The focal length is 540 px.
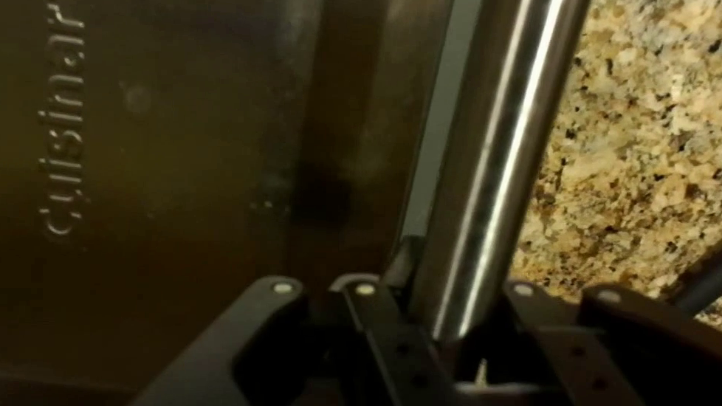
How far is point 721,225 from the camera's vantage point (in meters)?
0.379

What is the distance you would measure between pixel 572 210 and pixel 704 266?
0.343 ft

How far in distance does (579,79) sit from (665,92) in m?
0.055

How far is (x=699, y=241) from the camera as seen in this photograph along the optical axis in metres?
0.381

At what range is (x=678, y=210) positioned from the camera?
1.222 feet

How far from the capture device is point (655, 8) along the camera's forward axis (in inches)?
12.94

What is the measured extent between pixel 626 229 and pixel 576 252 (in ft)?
0.114

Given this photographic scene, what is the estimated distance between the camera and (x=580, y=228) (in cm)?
37.0

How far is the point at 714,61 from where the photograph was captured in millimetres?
342

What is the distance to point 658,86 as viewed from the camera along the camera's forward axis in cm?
34.4

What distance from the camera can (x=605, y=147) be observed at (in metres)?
0.353

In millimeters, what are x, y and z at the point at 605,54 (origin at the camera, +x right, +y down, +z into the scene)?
(144, -88, 335)

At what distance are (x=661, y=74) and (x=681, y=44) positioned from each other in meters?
0.019

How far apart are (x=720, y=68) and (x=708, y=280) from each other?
0.139 m

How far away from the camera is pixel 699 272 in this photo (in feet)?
1.259

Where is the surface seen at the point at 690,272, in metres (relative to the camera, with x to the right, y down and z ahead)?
(0.228, 0.049, 0.388)

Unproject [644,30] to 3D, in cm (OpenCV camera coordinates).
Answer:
(16.5, -10.1, 33.2)

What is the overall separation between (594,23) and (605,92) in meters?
0.042
